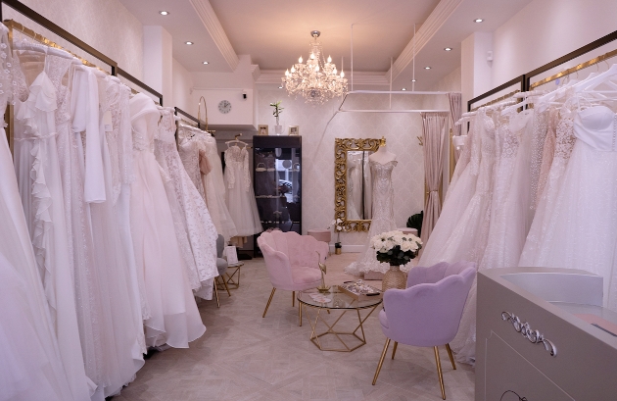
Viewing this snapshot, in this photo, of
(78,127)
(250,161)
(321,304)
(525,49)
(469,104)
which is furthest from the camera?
(250,161)

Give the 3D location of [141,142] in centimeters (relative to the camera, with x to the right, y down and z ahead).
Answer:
(-118, -41, 296)

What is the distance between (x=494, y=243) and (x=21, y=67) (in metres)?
3.09

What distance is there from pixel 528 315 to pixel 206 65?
18.7 feet

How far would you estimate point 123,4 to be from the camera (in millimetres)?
3824

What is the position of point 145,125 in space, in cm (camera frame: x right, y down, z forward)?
(-117, -54, 300)

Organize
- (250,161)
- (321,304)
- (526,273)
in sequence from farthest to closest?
(250,161) > (321,304) > (526,273)

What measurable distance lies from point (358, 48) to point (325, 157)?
2.23 meters

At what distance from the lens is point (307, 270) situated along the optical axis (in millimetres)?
4352

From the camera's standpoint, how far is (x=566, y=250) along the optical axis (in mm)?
2361

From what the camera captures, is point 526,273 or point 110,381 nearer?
point 526,273

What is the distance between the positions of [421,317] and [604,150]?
1.43 m

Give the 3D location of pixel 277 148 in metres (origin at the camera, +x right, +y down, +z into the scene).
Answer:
(-0.53, -0.90, 7.23)

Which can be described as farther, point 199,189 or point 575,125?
point 199,189

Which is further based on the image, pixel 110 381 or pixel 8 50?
pixel 110 381

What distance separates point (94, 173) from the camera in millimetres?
2182

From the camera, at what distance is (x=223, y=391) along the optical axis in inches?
107

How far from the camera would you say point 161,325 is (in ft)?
9.12

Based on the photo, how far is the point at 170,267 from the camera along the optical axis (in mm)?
2873

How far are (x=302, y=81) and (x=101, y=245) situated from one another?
339cm

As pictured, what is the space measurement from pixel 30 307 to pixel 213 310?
2.90 meters

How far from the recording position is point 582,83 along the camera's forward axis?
2418mm

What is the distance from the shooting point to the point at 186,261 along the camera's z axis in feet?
10.9
